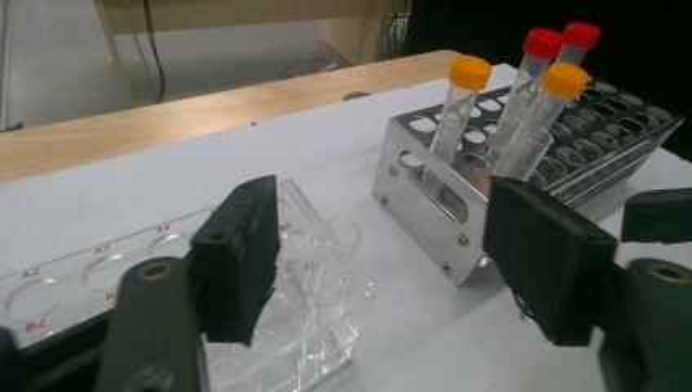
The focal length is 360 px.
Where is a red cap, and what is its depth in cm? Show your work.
Pixel: (541, 44)
Opposite edges: (527, 37), (560, 48)
Apparent size = √((560 - 527)² + (48 - 37)²) = 35 px
Actual size ≈ 2.0 cm
Depth = focal length · actual size / apparent size = 360 · 2.0 / 35 = 20.6 cm
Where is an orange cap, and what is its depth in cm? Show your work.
Pixel: (469, 72)
Opposite edges: (453, 67), (487, 78)
Apparent size = √((487 - 453)² + (78 - 67)²) = 36 px
Actual size ≈ 1.9 cm
Depth = focal length · actual size / apparent size = 360 · 1.9 / 36 = 19.0 cm
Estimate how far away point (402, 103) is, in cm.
40.6
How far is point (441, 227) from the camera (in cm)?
23.3
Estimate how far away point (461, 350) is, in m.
0.209
